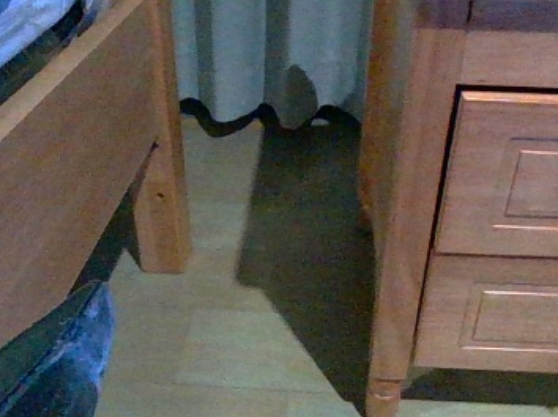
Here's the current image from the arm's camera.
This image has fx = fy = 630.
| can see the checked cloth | 0 |
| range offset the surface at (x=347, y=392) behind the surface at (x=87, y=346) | 611 mm |
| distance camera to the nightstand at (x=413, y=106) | 438 mm |
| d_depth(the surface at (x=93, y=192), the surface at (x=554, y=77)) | 109 mm |
